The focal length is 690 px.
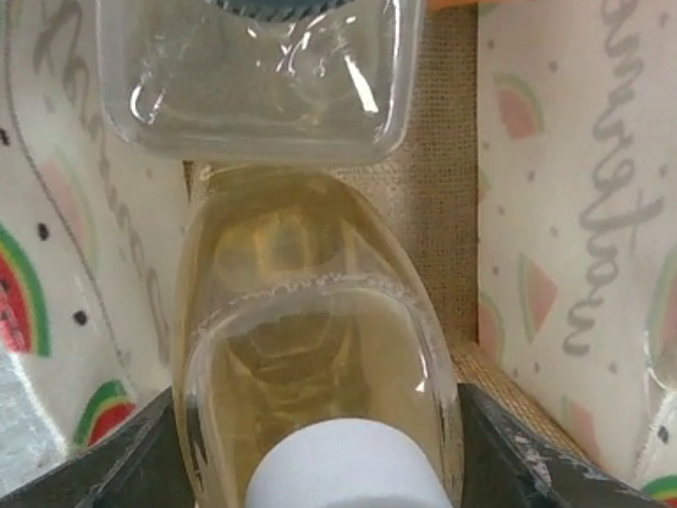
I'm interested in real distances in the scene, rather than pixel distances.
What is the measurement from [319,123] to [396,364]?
0.143ft

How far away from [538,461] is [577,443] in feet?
0.403

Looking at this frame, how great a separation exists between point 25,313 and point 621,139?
0.160 metres

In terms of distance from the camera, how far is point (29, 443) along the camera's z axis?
27.8 centimetres

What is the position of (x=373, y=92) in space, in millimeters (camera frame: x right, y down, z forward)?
(5, -23, 101)

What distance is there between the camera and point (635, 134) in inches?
7.45

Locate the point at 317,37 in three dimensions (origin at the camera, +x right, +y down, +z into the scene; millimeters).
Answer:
(-3, -29, 96)

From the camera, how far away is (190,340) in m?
0.123

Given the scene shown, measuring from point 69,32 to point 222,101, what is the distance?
65 mm

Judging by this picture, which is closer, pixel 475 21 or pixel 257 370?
pixel 257 370

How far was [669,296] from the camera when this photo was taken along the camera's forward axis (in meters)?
0.177

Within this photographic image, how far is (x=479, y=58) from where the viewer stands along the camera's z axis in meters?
0.260

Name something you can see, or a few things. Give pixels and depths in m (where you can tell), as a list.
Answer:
- grey-capped clear bottle (266,48)
- pale yellow bottle (310,329): 0.118 m

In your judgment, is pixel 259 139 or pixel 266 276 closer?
pixel 259 139

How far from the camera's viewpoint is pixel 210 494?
0.117 metres

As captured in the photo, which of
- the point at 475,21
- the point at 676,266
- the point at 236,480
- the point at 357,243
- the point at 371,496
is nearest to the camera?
the point at 371,496

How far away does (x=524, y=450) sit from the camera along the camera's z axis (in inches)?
3.96

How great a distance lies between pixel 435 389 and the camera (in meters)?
0.120
